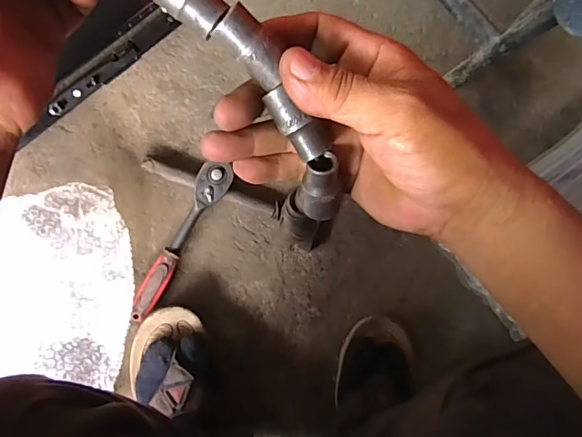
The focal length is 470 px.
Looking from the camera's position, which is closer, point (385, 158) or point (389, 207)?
point (385, 158)

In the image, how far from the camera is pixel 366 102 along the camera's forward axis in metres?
0.206

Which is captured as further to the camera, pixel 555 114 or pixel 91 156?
pixel 555 114

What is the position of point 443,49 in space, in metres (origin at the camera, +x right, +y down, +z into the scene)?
(0.232, -0.257, 0.707)

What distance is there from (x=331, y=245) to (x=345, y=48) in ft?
1.516

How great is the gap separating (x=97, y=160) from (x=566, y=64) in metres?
0.738

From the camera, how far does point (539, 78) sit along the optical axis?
0.738m

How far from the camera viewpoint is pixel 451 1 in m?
0.560

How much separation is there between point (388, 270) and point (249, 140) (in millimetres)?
494

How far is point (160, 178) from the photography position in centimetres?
64.4

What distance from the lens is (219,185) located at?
0.624m

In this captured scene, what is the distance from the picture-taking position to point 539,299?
0.232 metres

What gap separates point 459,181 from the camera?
0.210 metres

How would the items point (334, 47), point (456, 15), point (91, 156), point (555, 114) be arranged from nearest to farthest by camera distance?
point (334, 47) < point (456, 15) < point (91, 156) < point (555, 114)

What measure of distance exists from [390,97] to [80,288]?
50.4 centimetres

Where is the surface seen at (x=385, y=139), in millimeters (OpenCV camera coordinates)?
(42, -35, 207)

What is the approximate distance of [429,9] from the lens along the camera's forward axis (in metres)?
0.710

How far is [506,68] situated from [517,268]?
0.607 metres

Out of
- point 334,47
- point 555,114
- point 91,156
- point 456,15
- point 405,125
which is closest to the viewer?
point 405,125

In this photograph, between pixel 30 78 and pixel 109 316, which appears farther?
pixel 109 316

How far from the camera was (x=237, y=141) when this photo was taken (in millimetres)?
234

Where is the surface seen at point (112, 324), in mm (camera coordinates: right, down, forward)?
(-235, 140, 613)

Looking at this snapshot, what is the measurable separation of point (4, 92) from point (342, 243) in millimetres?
521
